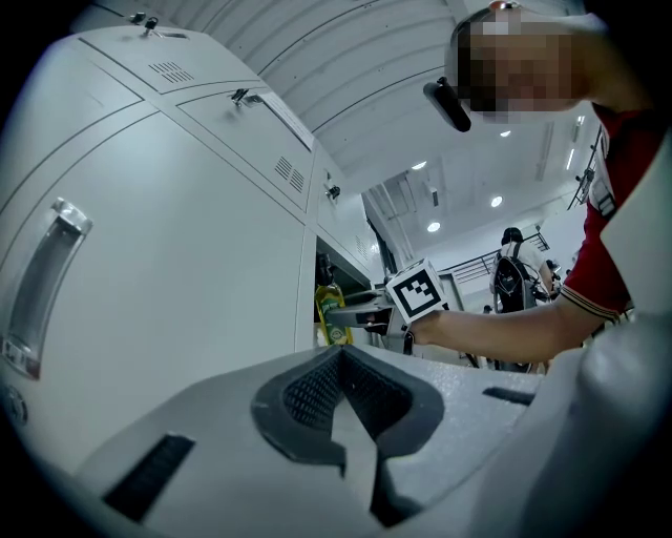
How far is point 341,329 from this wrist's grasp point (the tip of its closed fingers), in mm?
174

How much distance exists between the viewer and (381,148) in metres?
1.40

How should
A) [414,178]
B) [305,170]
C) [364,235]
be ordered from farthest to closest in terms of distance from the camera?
1. [414,178]
2. [364,235]
3. [305,170]

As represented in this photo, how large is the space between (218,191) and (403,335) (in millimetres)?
302

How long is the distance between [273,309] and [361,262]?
0.32 metres

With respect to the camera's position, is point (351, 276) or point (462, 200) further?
point (462, 200)

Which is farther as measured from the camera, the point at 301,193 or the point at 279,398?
the point at 301,193

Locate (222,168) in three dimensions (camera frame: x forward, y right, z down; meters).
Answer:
(0.147, -0.139, -0.120)

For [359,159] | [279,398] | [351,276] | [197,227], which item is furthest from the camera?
[359,159]

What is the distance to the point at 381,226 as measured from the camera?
4.39m

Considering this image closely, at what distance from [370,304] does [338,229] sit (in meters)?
0.21

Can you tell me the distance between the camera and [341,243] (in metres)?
0.37

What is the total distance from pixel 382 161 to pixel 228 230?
1776 mm

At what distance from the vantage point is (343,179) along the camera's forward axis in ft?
2.00

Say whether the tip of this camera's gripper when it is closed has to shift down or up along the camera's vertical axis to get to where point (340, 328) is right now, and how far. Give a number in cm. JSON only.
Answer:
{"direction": "down", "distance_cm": 5.5}

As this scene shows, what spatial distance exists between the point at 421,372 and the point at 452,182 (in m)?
5.38

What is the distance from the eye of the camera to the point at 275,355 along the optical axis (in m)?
0.14

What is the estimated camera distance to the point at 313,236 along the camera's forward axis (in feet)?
0.89

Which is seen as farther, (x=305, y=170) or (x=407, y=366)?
(x=305, y=170)

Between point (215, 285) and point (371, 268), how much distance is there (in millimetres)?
437

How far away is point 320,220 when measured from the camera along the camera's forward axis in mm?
318

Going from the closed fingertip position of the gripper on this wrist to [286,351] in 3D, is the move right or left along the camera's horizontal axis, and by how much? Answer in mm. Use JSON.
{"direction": "left", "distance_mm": 62}

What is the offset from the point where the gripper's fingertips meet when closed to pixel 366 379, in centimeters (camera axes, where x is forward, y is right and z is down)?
(-3.6, 0.8, 0.6)

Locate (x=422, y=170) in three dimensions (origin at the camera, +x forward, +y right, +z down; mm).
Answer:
(3523, 2261, -2590)

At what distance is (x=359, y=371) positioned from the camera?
0.267 ft

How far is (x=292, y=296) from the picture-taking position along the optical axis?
188 mm

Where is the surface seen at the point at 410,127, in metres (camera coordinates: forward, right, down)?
(1.197, 0.729, -1.414)
